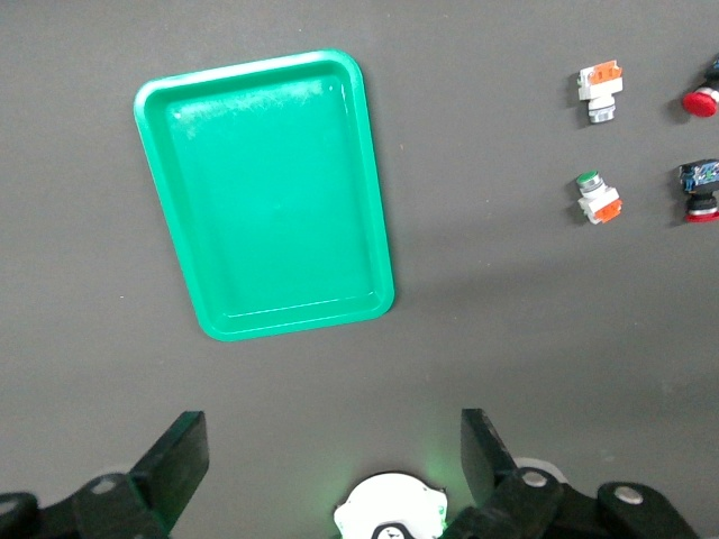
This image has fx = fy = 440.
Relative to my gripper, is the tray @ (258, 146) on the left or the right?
Easy: left.
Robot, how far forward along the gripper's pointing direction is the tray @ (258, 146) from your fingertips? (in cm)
Looks like 39 cm.
